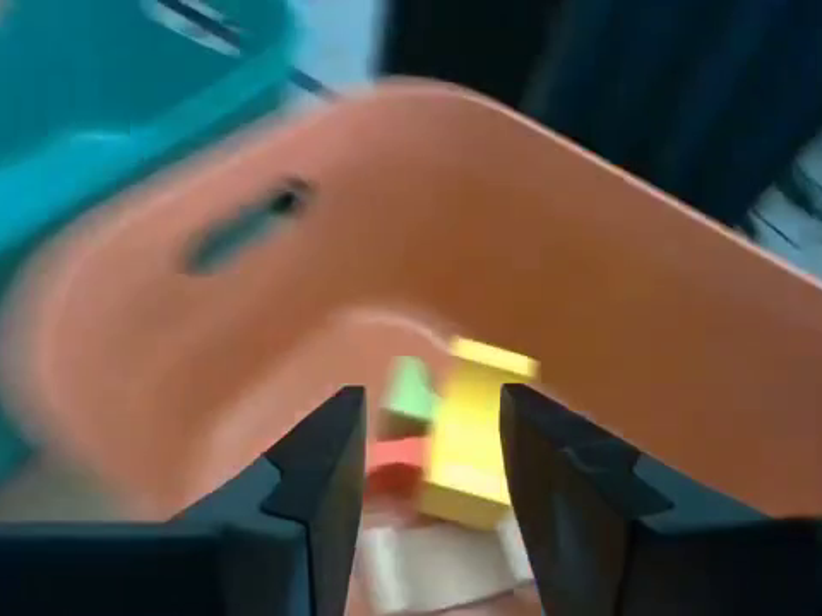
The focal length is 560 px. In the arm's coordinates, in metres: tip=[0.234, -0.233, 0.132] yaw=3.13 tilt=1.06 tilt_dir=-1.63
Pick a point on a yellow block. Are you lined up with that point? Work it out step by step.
Yellow block: at (471, 430)
Where the gripper would land if lowered straight down: (381, 565)
Error right in the picture ~ 0.031 m
Error up in the picture ~ 0.041 m
Picture right, in the arm's axes = (cos(yaw), sin(yaw)) = (cos(3.13), sin(3.13)) = (-1.000, 0.012)
Picture up, in the arm's axes = (-sin(yaw), cos(yaw)) = (-0.012, -1.000)
Move = error right * picture right + error up * picture up = 0.031 * (-1.000, 0.012) + 0.041 * (-0.012, -1.000) = (-0.031, -0.041) m
New position = tip + move = (0.234, -0.233) + (-0.031, -0.041) = (0.203, -0.274) m
Length of the move = sqrt((-0.031)**2 + (-0.041)**2) = 0.051 m
Lined up (within 0.02 m)? 0.051 >= 0.02, so no
